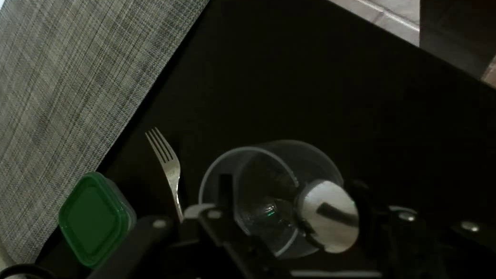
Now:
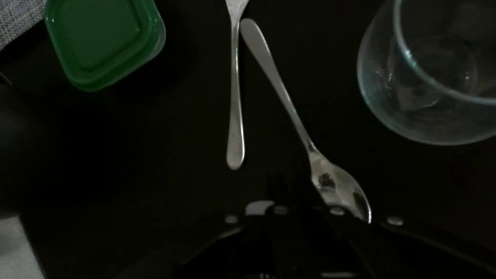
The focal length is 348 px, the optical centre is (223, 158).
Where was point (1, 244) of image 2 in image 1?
out of view
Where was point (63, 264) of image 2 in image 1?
out of view
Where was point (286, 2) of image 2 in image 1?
[202, 169]
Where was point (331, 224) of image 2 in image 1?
on the gripper
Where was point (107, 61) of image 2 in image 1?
[102, 245]
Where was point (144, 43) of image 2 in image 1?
[119, 228]
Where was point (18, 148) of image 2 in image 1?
out of view
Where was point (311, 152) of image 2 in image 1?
hidden
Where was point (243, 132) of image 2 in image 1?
hidden
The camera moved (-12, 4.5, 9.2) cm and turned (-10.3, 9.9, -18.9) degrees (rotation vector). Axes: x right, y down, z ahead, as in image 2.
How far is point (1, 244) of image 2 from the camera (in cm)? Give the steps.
In image 1: out of view, so can't triangulate
Depth ≈ 31.0 cm
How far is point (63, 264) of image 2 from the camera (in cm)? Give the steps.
In image 1: out of view, so can't triangulate
Depth ≈ 31.9 cm
